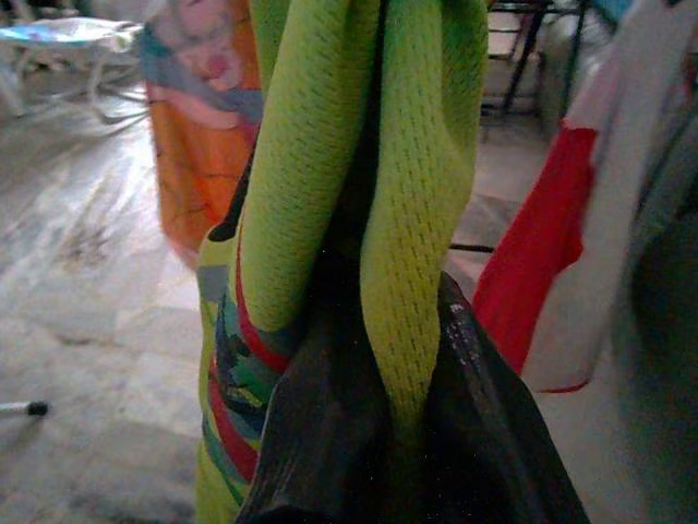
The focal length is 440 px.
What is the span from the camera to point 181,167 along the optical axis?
471 mm

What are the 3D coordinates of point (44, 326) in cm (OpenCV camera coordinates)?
(-69.7, 16.3, 100.6)

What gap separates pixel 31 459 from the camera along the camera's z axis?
0.808 m

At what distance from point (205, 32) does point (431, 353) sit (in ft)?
1.487

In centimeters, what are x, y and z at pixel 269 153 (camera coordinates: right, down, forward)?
(-1.1, -1.4, 6.1)

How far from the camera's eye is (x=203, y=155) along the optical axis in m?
0.475

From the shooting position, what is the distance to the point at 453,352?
6.2 centimetres

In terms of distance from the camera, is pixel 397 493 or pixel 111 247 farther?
pixel 111 247

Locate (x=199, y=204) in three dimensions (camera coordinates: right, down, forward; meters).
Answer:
(-0.170, -0.057, 0.499)

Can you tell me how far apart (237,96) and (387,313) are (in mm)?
462

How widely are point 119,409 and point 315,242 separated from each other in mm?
968

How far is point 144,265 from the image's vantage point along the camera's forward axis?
3.776ft

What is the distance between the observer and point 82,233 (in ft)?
4.105

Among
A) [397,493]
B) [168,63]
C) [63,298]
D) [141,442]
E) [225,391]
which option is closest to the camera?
[397,493]

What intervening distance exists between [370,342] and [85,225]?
4.722 ft

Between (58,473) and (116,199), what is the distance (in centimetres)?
83.0

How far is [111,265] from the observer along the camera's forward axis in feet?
3.780

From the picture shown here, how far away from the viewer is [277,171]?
0.198 feet

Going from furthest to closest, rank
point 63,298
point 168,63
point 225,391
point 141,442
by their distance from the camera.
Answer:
1. point 63,298
2. point 141,442
3. point 168,63
4. point 225,391

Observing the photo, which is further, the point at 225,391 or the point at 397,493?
the point at 225,391

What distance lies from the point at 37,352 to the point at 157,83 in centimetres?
81.9

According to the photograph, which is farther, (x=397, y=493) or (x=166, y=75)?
(x=166, y=75)

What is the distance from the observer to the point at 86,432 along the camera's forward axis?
83.8 centimetres
